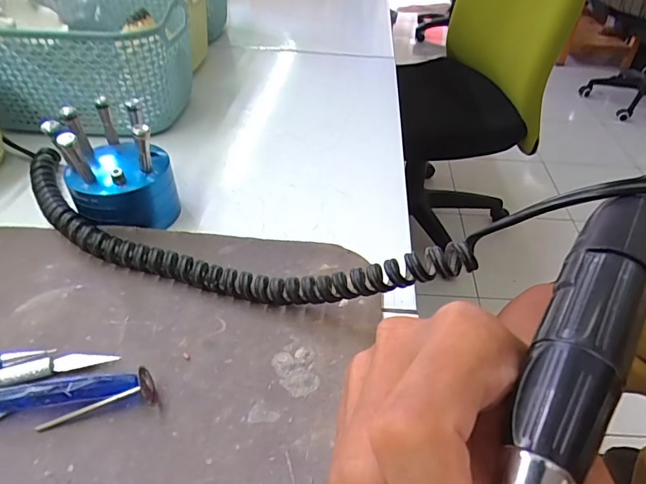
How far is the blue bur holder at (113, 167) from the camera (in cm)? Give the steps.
Opposite edges: (99, 96), (157, 229)
Physical size ≈ 8.8 cm
Size in pixels = sqrt((157 - 99)^2 + (229 - 96)^2) = 145 px
Focal length ≈ 460 px
Depth = focal length * physical size / size in pixels = 460 * 8.8 / 145 = 27.9 cm
